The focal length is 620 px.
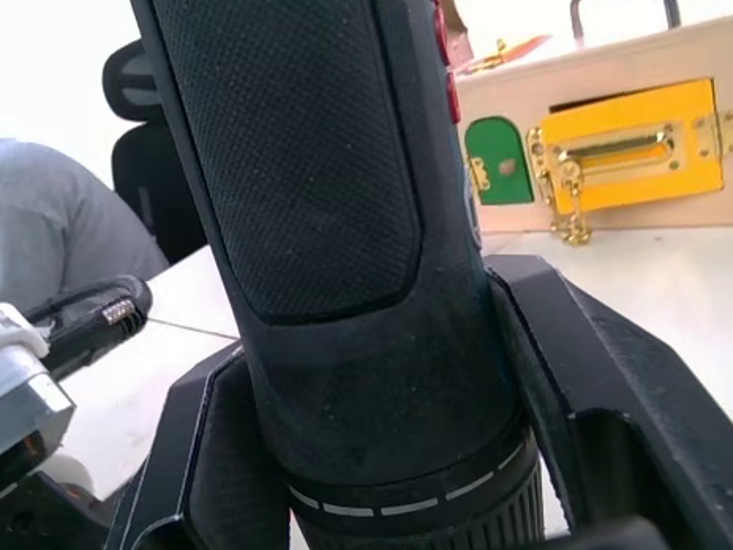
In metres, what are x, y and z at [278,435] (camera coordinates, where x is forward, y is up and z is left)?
(0.077, -0.020, 0.011)

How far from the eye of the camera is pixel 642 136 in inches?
16.06

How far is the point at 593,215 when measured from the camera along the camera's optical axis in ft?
1.509

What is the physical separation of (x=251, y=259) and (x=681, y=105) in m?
0.393

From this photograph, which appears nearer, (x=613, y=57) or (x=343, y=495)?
(x=343, y=495)

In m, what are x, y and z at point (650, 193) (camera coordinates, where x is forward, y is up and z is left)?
(0.423, 0.053, -0.186)

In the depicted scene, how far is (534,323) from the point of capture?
0.070 meters

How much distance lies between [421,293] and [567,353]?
0.65 inches

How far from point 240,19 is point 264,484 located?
54mm

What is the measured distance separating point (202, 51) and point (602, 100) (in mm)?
402

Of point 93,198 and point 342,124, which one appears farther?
point 93,198

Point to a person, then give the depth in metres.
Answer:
[13,236], 0.861 metres

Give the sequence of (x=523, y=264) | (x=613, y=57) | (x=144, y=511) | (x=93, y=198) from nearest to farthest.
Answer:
(x=144, y=511) < (x=523, y=264) < (x=613, y=57) < (x=93, y=198)

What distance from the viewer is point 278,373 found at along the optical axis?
7.3cm

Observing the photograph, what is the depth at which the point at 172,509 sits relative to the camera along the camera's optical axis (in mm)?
60

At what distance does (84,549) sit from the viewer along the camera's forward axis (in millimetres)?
132

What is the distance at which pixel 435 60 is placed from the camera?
67mm

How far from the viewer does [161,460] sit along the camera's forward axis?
0.067 metres
